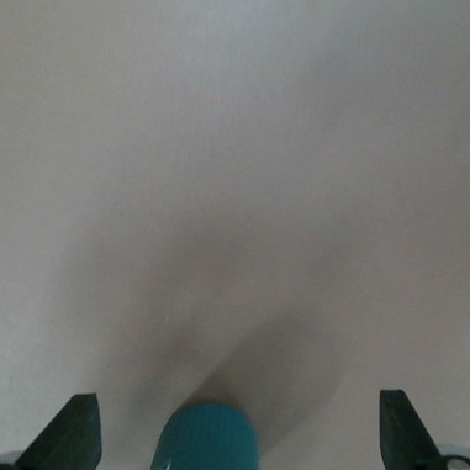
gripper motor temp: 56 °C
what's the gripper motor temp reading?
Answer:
56 °C
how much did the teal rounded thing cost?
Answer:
can't tell price from a photo
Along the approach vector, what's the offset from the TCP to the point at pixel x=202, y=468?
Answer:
Roughly 10.3 centimeters
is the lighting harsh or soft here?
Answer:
soft and fairly dim
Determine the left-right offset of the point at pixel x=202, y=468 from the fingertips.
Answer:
2.8 centimeters to the left
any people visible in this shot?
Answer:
no, none visible
